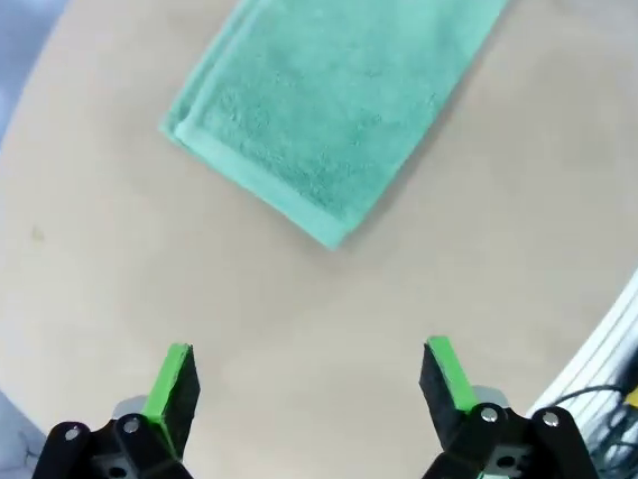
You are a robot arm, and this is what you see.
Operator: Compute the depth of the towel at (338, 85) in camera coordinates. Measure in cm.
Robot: Its depth is about 29.7 cm.
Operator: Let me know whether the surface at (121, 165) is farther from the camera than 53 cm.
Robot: No
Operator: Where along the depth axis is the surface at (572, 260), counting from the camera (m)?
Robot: Estimated at 0.303 m.
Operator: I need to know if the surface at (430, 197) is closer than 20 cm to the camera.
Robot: No
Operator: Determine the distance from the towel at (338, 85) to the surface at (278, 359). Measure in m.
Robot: That's roughly 0.233 m.
